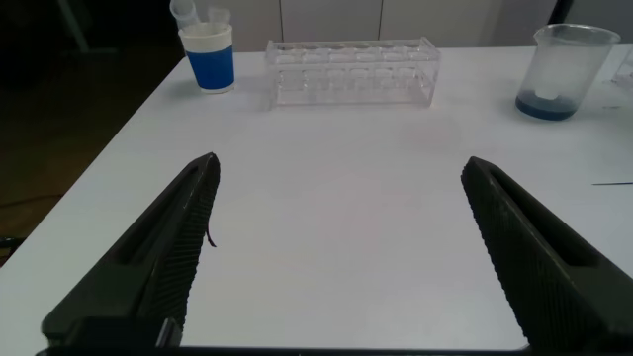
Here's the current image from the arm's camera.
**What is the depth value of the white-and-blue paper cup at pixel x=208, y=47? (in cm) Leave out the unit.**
46.0

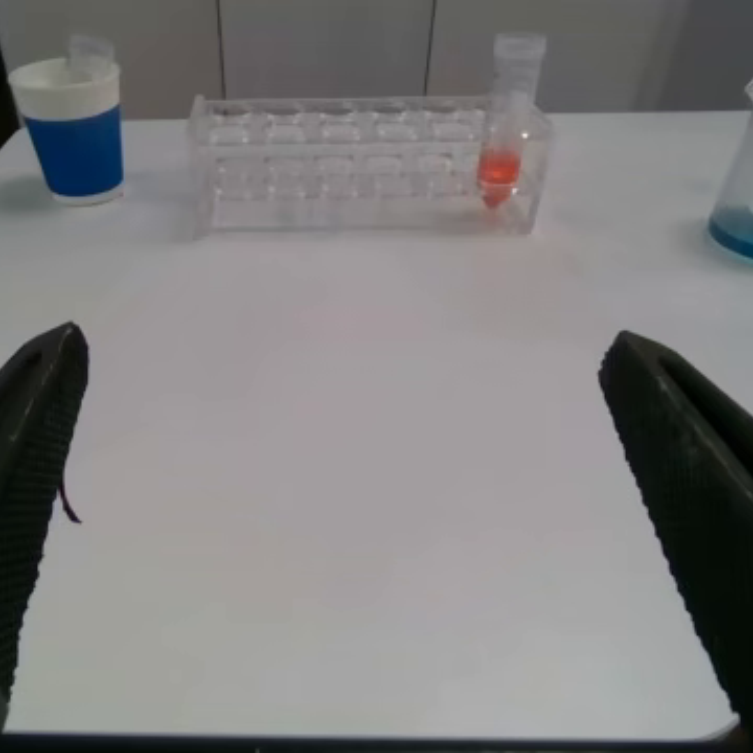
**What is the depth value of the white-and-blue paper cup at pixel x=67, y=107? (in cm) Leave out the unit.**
46.6

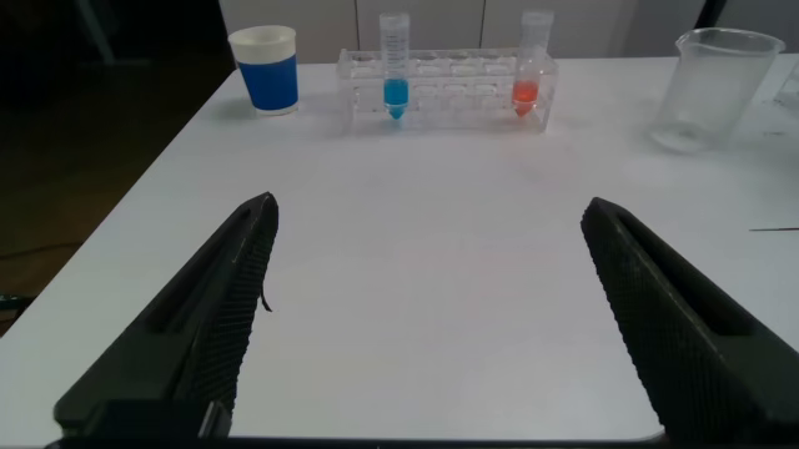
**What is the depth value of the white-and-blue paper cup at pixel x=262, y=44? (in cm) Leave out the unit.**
45.0

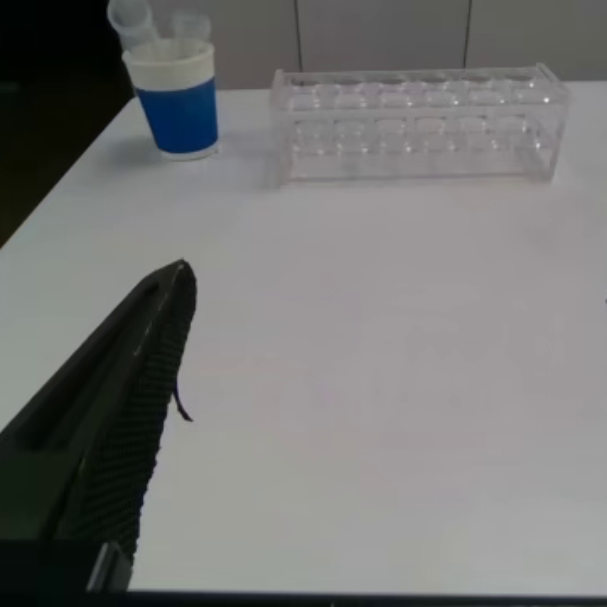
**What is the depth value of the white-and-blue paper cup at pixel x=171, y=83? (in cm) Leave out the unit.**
46.0

